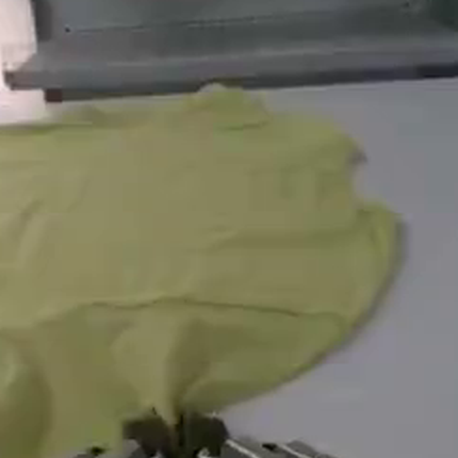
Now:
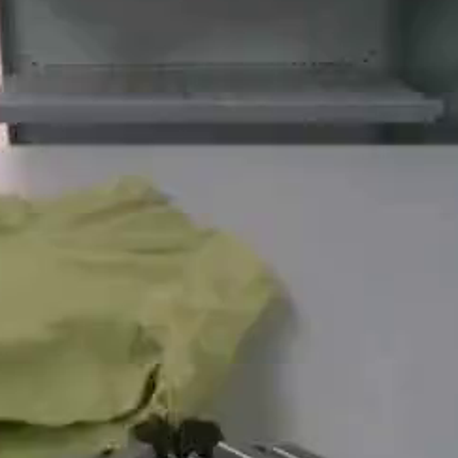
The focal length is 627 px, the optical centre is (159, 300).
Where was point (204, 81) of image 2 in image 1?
[239, 36]
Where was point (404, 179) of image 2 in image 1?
[448, 110]
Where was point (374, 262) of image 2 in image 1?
[417, 187]
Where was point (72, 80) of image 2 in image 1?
[106, 43]
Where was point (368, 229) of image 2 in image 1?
[411, 157]
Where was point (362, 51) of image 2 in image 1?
out of view
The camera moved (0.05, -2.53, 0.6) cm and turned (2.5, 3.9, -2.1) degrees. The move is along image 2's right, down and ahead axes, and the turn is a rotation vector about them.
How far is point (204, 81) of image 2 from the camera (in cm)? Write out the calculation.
Match in image 1: (239, 36)
Lens distortion: small
Corrected for the turn = (239, 36) rotated by (-2.5, -3.9, 2.1) degrees = (204, 72)
Disparity in y = 72 - 81 = -9 px, too small to triangulate
Depth by eye ≈ 132.5 cm
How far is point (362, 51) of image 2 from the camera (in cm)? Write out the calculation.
Match in image 1: out of view, so can't triangulate
Depth by eye ≈ 145.0 cm
